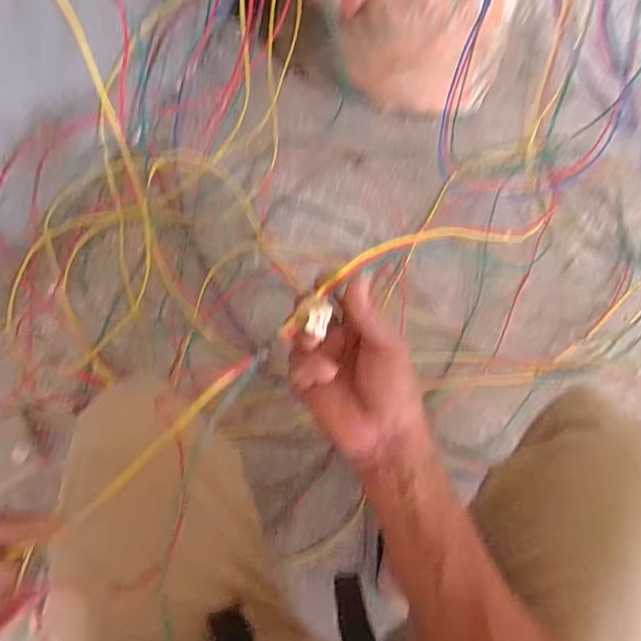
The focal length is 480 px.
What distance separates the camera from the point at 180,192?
758mm

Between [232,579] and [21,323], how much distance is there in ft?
1.64

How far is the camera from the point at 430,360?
30.60 inches

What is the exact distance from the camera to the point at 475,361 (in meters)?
0.77

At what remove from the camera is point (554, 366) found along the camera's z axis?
0.74 metres

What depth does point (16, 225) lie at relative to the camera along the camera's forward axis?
65.7 centimetres

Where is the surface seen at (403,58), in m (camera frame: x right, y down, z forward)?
(0.111, -0.349, 0.636)

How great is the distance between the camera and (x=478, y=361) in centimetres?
76.9

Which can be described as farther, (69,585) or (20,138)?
(20,138)

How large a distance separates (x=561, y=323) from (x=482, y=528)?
1.664ft

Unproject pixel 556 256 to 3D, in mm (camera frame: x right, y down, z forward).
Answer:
(398, -107, 805)

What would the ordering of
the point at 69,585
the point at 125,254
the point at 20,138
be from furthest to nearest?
1. the point at 125,254
2. the point at 20,138
3. the point at 69,585

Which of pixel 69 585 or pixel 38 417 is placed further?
pixel 38 417

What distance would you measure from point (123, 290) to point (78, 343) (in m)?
0.11

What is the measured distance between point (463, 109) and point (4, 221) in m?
0.70

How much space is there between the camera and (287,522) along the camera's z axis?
75.5 centimetres

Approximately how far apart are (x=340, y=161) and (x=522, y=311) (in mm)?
393

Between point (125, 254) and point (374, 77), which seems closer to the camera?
point (374, 77)

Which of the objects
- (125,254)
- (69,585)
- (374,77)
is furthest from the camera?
(125,254)

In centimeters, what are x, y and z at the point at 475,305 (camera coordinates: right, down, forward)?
(25.4, -2.5, 78.2)

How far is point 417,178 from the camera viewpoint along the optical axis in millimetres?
792

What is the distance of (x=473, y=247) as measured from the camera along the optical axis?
30.80 inches

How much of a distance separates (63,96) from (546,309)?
0.76 m
